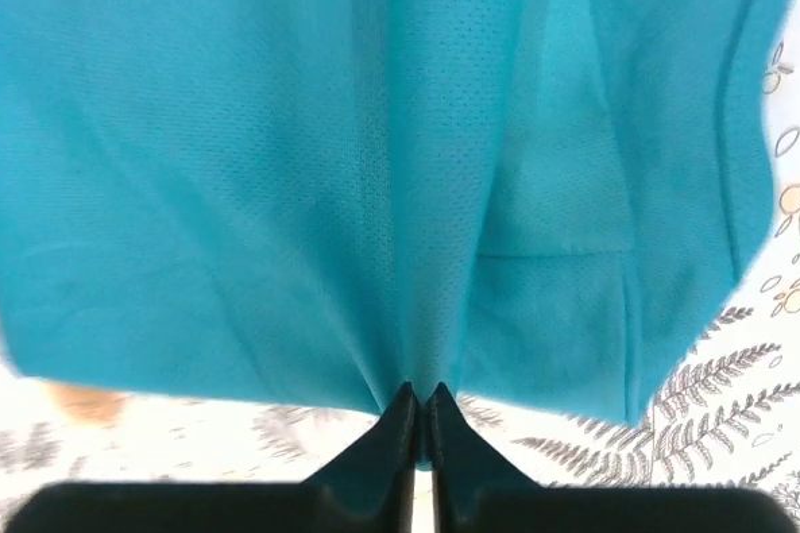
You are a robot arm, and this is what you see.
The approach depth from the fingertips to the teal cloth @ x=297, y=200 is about 5 cm.
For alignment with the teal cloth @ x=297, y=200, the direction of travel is left.
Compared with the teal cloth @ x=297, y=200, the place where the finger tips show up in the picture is lower.
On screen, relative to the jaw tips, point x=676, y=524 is lower.
